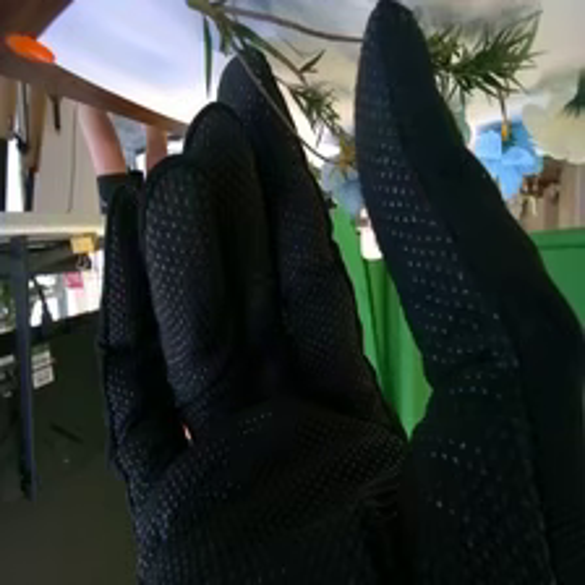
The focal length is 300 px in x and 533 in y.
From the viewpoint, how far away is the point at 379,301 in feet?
3.125

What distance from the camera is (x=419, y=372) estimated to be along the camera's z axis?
3.029 ft

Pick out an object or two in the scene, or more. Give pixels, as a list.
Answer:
- blue bloom (507, 160)
